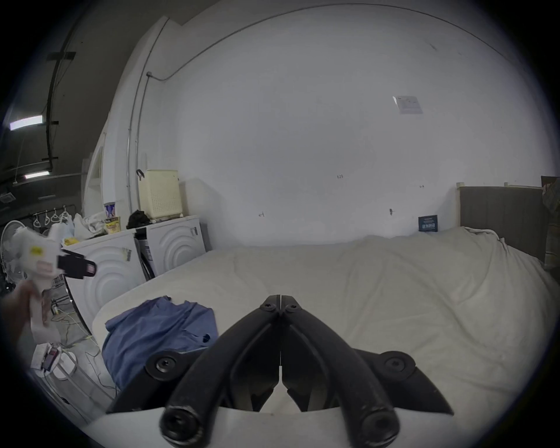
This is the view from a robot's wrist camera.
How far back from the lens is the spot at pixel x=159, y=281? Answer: 741 mm
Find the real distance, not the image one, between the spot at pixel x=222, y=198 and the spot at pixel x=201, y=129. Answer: 808 mm
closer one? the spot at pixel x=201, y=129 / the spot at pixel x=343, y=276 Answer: the spot at pixel x=343, y=276
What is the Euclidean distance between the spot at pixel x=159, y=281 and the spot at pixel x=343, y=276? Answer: 952 mm
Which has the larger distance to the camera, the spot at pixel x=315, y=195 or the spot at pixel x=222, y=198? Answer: the spot at pixel x=222, y=198
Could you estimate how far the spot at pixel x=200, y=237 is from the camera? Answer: 1396 mm
